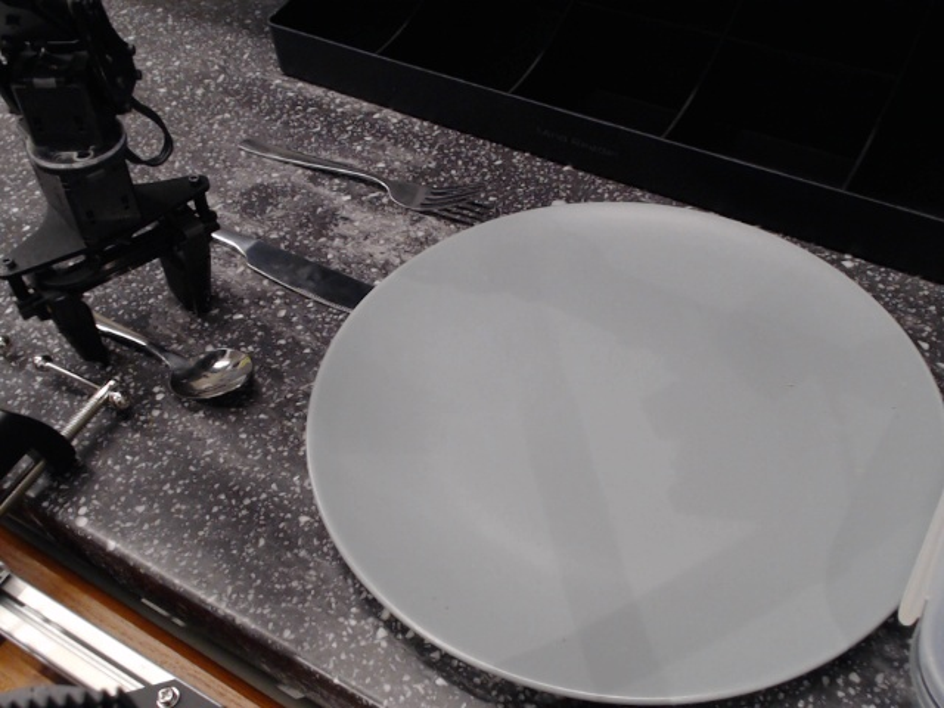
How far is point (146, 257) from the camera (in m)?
0.43
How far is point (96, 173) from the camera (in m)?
0.37
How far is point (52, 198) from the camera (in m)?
0.41
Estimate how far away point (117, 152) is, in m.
0.37
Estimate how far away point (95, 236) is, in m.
0.40
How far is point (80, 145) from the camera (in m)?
0.36
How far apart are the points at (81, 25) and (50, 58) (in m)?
0.04
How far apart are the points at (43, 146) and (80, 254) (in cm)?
5.3
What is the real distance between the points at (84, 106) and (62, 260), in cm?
7.7
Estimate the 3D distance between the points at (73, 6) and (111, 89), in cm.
3.9
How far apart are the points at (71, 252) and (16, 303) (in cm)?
3.4
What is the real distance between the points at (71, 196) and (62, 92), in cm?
4.9
